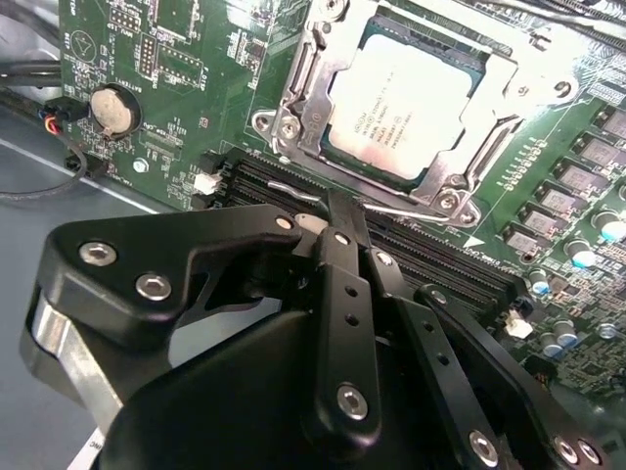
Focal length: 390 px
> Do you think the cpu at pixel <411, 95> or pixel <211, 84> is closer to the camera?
The cpu at pixel <411, 95>.
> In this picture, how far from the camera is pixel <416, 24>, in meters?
0.128 meters.
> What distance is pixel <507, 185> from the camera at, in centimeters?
15.2 centimeters.
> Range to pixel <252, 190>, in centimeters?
17.7 centimeters.
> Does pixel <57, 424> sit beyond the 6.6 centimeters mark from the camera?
Yes.
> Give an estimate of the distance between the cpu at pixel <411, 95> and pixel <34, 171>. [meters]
0.180 meters.
